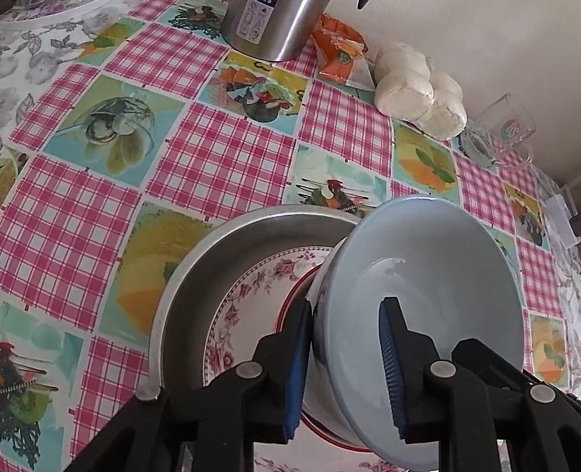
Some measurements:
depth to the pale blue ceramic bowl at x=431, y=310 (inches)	6.2
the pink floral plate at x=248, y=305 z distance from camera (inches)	8.4
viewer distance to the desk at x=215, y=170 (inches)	11.8
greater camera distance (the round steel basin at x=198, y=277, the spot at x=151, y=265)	spot at x=151, y=265
